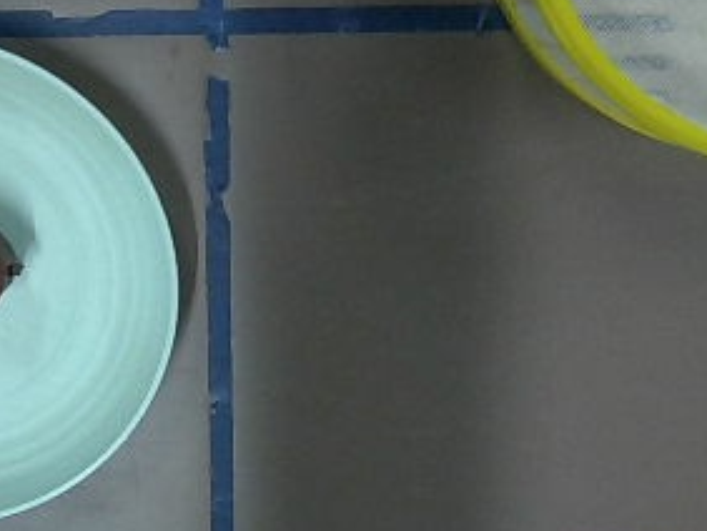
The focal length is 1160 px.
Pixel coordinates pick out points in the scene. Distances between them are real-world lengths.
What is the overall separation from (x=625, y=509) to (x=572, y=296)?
0.329 feet

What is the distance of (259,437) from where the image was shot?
496 millimetres

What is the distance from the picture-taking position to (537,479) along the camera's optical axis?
516mm

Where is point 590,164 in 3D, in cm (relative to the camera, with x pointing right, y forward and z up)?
(9.4, 48.7, 4.1)

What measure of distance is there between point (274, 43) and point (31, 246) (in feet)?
0.417

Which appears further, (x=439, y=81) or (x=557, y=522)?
(x=557, y=522)

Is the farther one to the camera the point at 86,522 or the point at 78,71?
the point at 86,522

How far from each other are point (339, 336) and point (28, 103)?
0.159m

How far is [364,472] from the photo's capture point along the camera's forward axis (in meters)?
0.505

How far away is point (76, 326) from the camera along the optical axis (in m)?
0.469

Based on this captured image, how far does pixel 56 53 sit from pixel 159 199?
0.071 metres

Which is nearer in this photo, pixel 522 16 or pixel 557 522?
pixel 522 16

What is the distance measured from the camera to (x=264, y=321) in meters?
0.485

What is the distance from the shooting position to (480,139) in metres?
0.479

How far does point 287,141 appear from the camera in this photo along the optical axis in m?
0.469

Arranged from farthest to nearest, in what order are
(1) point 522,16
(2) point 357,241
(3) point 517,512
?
(3) point 517,512
(2) point 357,241
(1) point 522,16

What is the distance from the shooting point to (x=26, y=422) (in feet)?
1.552

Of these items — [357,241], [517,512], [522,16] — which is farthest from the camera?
[517,512]

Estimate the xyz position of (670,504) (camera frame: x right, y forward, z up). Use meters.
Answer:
(0.136, 0.526, -0.104)

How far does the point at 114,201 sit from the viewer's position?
454 millimetres

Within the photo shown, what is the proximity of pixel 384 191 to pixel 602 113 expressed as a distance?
0.088 meters

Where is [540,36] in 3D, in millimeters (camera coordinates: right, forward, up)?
(67, 438, 83)

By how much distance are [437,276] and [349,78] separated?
90 mm
